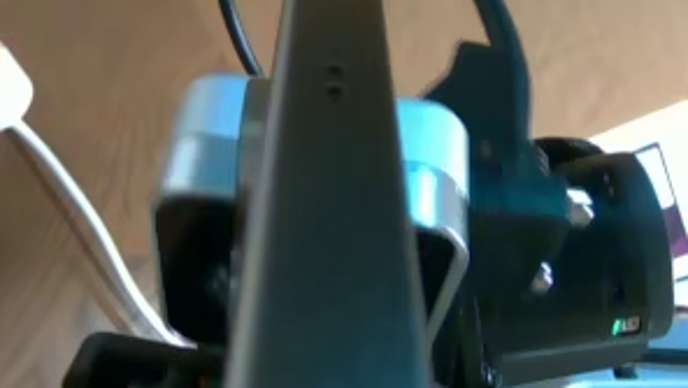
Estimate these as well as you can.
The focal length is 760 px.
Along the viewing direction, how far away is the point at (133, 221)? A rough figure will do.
592 millimetres from the camera.
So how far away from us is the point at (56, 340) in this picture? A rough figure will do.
About 458 millimetres.
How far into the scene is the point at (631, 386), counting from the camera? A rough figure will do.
Somewhere near 271 millimetres.
